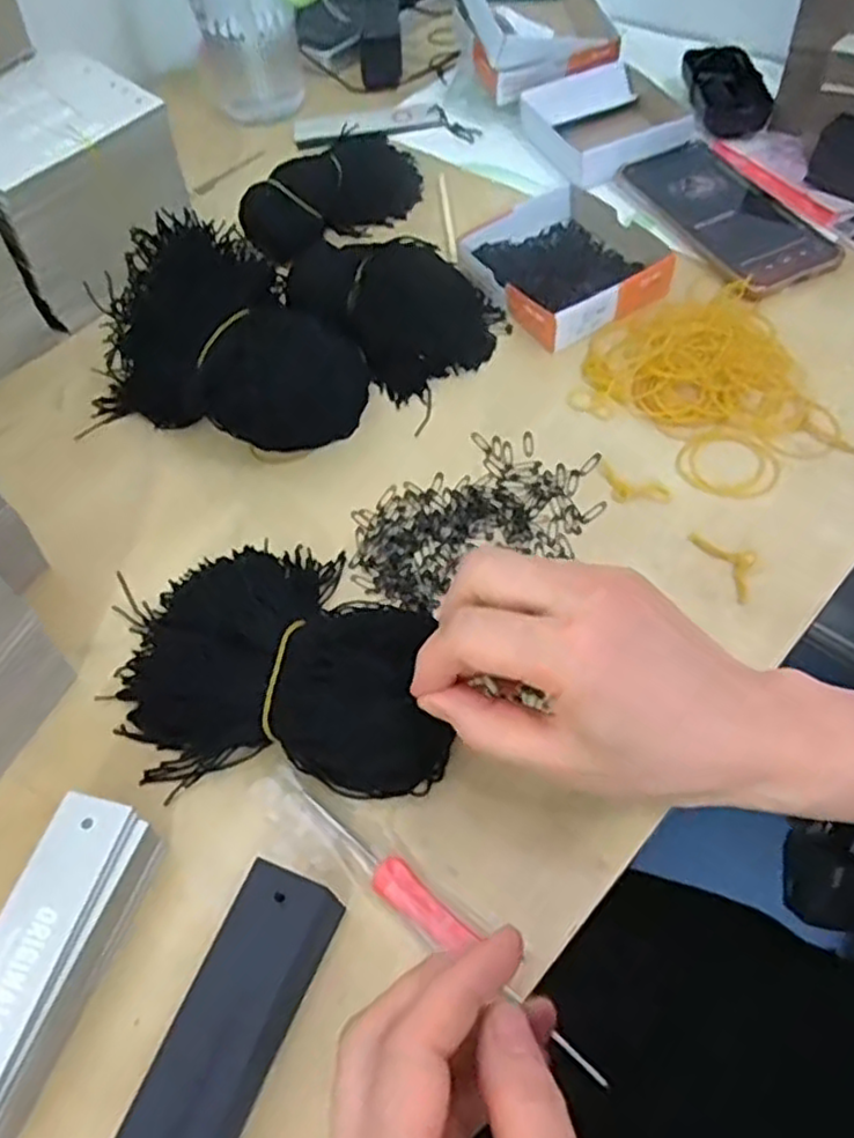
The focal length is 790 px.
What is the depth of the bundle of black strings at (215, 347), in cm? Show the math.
Edge pixels: (94, 402), (368, 400)
Actual span across the view ≈ 16.7 cm
Apparent span = √((368 − 94)² + (402 − 400)²) = 274 px
Distance = focal length × actual span / apparent span = 790 × 16.7 / 274 = 48.1 cm
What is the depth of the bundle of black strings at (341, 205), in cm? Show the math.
Edge pixels: (245, 235), (413, 158)
Actual span across the view ≈ 13.9 cm
Apparent span = √((413 − 245)² + (235 − 158)²) = 185 px
Distance = focal length × actual span / apparent span = 790 × 13.9 / 185 = 59.4 cm
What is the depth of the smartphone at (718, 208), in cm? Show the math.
Edge pixels: (648, 158), (807, 279)
Actual span across the view ≈ 14.1 cm
Apparent span = √((807 − 648)² + (279 − 158)²) = 200 px
Distance = focal length × actual span / apparent span = 790 × 14.1 / 200 = 55.7 cm
